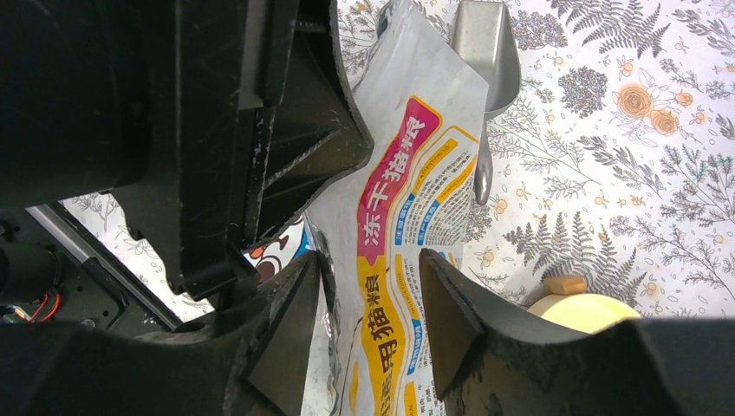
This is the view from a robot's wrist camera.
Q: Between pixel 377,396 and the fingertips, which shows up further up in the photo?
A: the fingertips
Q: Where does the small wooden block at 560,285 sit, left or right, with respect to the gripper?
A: right
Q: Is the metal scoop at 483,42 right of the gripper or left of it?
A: right
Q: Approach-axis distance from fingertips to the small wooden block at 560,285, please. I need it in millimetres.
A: approximately 97 millimetres
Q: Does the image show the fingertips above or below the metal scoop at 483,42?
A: below
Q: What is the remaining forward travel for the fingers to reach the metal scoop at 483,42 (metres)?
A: approximately 0.354 metres
